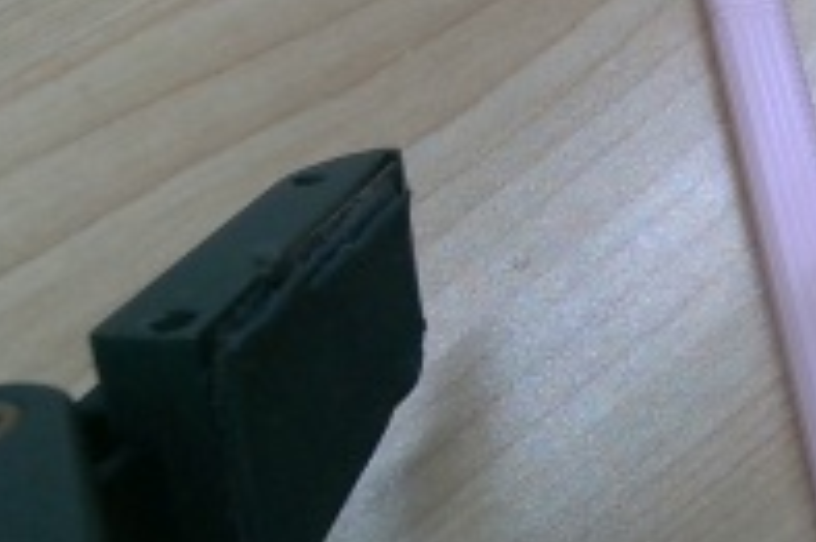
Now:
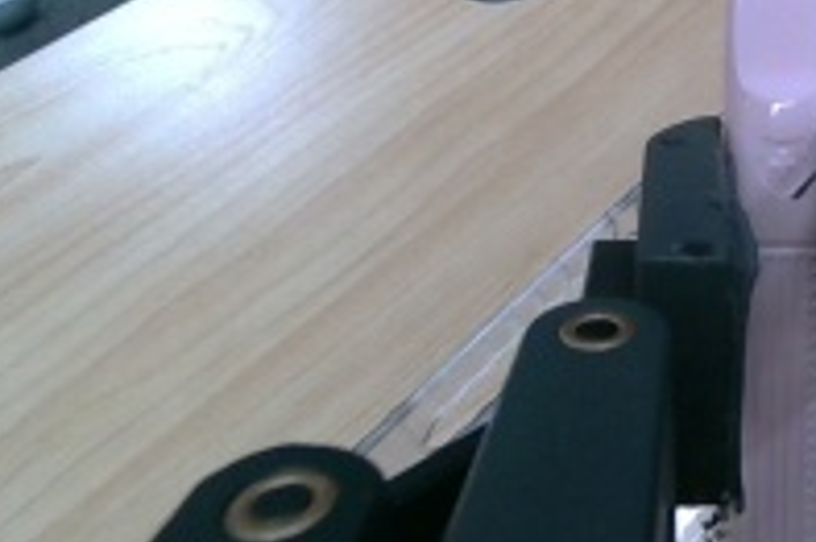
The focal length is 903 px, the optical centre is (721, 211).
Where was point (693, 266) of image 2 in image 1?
on the gripper
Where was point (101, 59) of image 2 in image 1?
out of view
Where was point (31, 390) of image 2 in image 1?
out of view
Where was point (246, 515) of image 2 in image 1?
on the gripper
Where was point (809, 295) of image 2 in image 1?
moved
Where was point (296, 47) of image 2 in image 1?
out of view
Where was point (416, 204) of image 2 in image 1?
out of view
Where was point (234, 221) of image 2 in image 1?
out of view
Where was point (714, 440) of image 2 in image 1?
on the gripper
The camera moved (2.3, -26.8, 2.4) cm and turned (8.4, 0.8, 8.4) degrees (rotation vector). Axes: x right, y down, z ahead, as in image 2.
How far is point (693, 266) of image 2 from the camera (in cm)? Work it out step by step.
Same point in image 1: it moves with the camera, so can't triangulate
Depth ≈ 8.0 cm
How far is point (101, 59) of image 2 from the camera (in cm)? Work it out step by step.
Same point in image 1: out of view, so can't triangulate
Depth ≈ 32.2 cm
